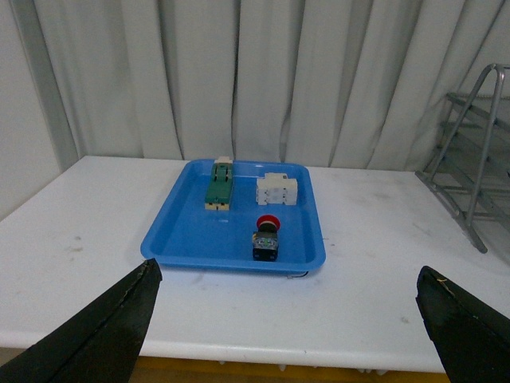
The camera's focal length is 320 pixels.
Am I, at my fingertips, closer than 20 cm to the button at (267, 238)?
A. No
B. Yes
A. No
